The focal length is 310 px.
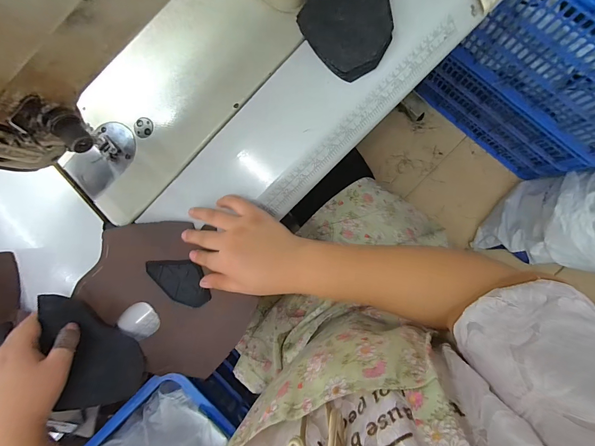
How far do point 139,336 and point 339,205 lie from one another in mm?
338

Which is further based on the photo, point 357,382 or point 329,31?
point 329,31

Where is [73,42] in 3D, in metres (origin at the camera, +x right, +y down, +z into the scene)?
(-0.162, -0.130, 0.228)

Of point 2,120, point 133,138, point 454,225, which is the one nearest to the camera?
point 2,120

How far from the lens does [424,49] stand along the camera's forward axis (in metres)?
0.351

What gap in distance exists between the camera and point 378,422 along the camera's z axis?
0.216m

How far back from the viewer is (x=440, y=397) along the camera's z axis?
0.672ft

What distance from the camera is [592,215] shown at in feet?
2.319

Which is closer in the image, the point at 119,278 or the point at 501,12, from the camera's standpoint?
the point at 119,278

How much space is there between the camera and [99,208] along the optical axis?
39.9cm

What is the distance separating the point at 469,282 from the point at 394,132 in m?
0.834

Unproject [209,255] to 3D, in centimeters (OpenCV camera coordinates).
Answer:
(-9.8, 3.6, 35.0)

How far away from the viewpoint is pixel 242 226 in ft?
1.082

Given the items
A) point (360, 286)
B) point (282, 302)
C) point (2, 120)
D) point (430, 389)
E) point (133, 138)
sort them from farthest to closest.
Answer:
point (282, 302) > point (133, 138) > point (360, 286) > point (2, 120) > point (430, 389)

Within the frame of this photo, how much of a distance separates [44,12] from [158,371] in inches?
14.72

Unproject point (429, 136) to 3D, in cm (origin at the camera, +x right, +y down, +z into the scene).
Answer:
(42.0, -27.5, 99.9)

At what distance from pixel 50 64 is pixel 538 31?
0.708 meters

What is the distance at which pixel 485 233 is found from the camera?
94.7 centimetres

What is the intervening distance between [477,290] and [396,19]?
0.953ft

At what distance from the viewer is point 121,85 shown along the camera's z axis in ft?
1.300

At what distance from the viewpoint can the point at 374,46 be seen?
13.02 inches

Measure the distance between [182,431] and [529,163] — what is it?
1.034 metres

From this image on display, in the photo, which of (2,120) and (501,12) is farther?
(501,12)
